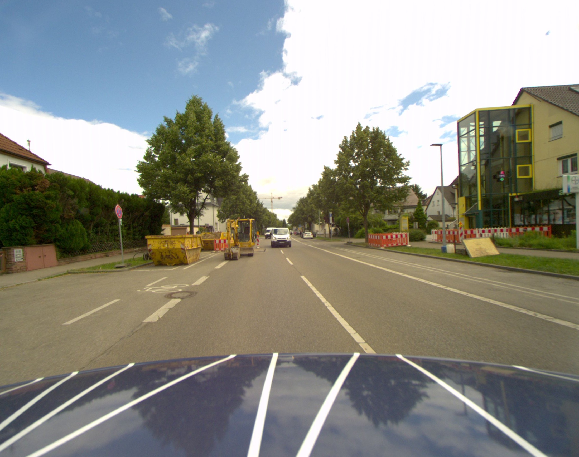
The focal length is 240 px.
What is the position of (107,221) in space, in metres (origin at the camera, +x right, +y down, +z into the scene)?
(-12.32, -0.47, 15.50)

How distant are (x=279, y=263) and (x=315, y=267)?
2.49 m

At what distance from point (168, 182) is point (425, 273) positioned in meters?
17.4

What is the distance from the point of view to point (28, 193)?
993 centimetres

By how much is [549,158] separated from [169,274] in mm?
26576

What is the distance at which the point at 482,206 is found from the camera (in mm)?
19932

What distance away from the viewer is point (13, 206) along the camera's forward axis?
9.49 metres

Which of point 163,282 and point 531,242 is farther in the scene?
point 531,242

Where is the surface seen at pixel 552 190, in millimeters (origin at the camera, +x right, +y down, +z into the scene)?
(17729, -2528, 17448)

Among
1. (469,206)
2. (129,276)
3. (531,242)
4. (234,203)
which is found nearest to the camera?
(129,276)

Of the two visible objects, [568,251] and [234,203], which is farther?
[234,203]

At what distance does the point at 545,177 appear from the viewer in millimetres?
19145

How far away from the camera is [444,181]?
528 inches

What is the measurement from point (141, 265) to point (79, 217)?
15.6 ft

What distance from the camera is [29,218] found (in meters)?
9.78

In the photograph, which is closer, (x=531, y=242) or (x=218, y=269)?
(x=218, y=269)

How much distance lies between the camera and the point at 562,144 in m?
18.0

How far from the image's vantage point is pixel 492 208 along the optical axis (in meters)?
19.9

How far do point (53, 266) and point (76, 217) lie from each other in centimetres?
277

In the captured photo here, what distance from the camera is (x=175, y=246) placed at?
10.9 metres

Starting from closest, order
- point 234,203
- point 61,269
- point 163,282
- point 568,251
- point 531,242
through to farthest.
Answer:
point 163,282 < point 61,269 < point 568,251 < point 531,242 < point 234,203

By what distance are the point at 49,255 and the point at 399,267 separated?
16.3 meters

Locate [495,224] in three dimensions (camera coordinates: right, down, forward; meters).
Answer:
(17.62, -0.35, 21.84)
